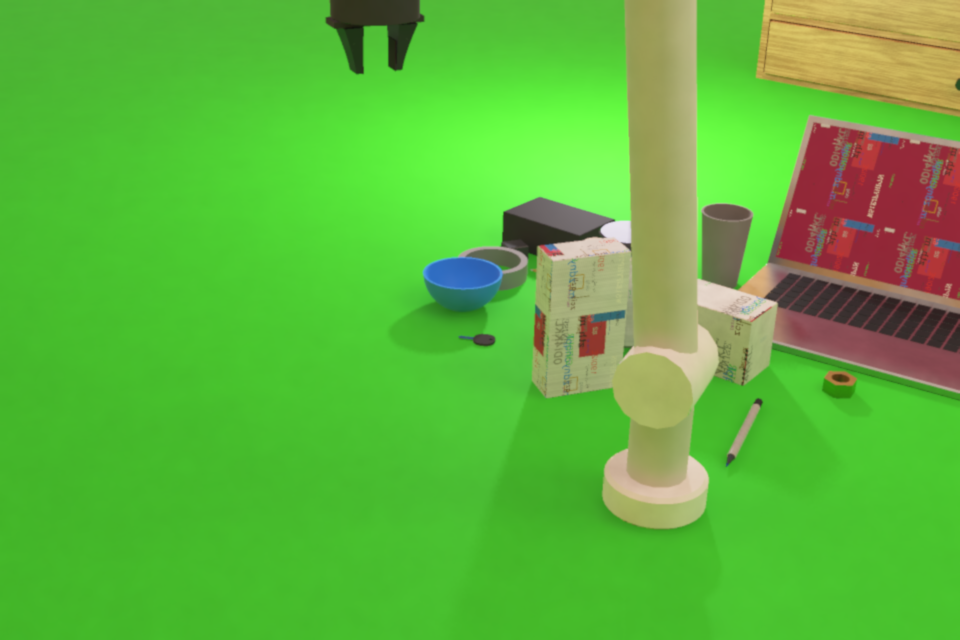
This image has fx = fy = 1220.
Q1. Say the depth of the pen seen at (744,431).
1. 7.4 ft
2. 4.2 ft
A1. 2

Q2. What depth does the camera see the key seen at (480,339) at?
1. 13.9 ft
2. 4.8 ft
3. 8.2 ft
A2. 2

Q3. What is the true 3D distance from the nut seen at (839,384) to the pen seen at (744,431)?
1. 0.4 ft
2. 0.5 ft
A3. 2

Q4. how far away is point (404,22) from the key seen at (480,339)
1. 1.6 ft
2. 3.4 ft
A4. 1

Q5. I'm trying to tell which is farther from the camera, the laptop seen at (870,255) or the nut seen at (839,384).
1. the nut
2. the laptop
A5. 2

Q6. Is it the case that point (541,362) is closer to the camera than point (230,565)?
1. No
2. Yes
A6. 1

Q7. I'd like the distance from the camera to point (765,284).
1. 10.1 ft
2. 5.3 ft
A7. 2

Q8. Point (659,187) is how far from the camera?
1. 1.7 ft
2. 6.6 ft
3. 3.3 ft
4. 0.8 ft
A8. 3

